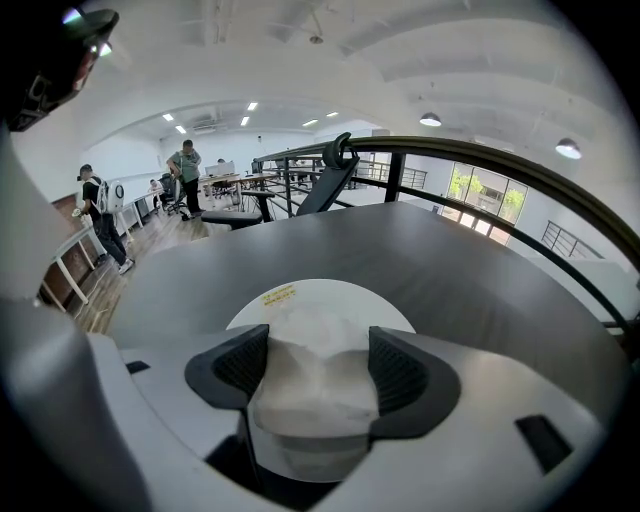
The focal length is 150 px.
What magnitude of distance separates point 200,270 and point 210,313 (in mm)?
85

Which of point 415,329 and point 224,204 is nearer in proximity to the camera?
point 415,329

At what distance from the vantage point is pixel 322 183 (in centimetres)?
77.6

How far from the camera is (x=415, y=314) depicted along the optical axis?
125 mm

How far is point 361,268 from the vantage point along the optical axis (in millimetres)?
184

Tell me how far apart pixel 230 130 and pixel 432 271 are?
27.562 ft

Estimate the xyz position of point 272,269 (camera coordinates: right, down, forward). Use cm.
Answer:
(-5.7, 1.8, 18.2)

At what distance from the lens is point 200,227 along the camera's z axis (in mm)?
2157

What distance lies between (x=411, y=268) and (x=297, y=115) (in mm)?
7655

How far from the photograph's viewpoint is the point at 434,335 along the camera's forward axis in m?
0.105

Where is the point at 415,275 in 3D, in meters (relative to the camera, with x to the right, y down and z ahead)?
(0.123, 0.026, 0.171)

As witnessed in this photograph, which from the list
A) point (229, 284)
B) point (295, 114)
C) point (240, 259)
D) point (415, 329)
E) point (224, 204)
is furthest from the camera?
point (295, 114)

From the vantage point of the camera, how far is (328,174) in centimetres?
75.0

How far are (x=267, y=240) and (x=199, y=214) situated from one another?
3580mm

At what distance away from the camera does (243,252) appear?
21.2cm

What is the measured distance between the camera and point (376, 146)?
0.595 metres

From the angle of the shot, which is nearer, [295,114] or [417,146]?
[417,146]
